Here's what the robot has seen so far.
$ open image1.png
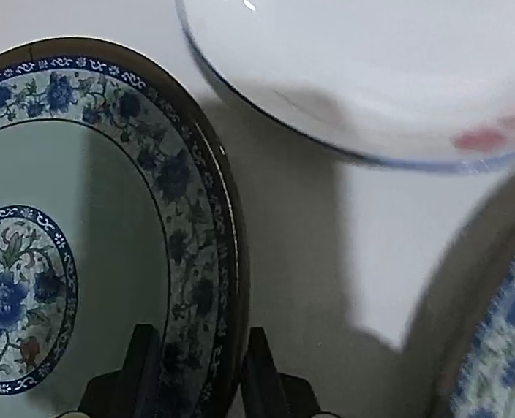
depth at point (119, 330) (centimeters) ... 13.4
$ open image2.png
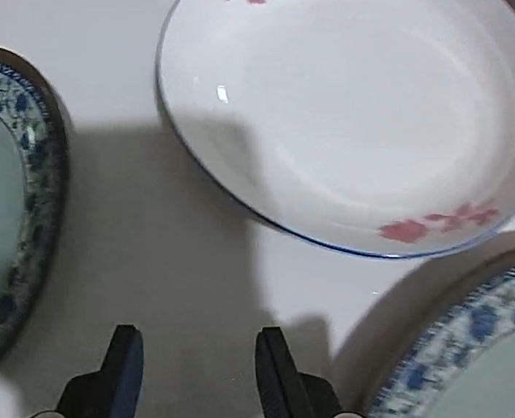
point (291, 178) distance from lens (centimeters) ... 17.5
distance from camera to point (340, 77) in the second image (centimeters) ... 19.7
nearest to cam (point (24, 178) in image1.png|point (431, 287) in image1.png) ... point (431, 287) in image1.png
